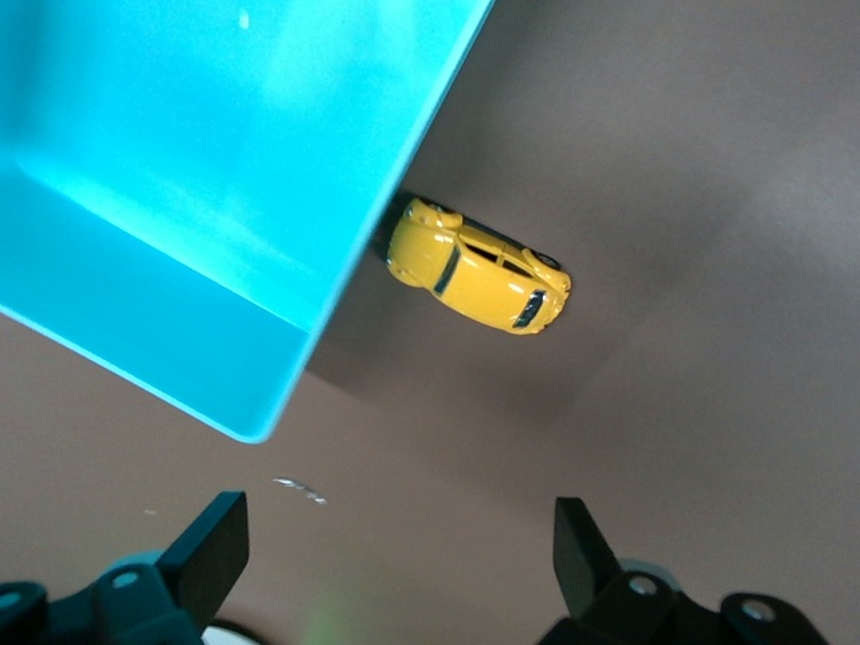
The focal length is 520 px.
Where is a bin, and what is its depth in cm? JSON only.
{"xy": [202, 176], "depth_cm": 31.2}
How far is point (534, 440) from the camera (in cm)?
36.1
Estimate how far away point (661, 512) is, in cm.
37.1
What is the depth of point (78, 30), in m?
0.284
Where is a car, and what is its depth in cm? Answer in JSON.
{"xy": [480, 269], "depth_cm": 27.9}
